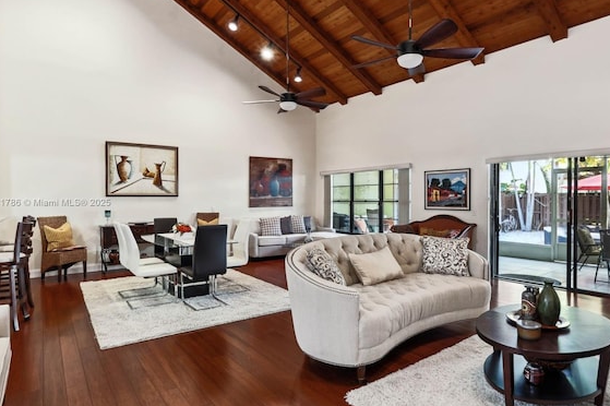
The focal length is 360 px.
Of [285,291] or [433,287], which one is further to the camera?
[285,291]

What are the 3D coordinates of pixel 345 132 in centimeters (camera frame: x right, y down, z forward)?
(101, -175, 903)

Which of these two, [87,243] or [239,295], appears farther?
[87,243]

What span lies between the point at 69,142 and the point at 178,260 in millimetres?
3496

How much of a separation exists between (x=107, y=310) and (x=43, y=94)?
4.37 metres

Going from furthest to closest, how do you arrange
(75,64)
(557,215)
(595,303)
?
(75,64) → (557,215) → (595,303)

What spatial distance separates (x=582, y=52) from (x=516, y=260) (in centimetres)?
338

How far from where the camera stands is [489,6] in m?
5.28

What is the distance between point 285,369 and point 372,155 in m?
6.12

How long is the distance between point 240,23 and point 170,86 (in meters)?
1.98

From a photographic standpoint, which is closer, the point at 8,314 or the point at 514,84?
the point at 8,314

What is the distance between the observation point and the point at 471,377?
2.69 metres

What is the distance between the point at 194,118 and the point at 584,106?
7022mm

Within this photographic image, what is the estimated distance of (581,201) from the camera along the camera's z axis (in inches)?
207

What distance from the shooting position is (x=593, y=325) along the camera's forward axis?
98.3 inches

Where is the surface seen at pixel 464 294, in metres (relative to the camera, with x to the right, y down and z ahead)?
(1.59, 0.91, 3.57)

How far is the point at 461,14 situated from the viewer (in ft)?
18.3

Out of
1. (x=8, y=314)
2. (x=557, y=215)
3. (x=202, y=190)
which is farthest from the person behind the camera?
(x=202, y=190)

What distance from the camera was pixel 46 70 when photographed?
21.5 ft

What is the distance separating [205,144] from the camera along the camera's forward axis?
816cm

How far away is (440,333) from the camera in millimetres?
3634

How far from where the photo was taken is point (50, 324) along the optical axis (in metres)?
4.05

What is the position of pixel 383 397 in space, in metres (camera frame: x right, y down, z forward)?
(0.54, 1.32, 2.46)
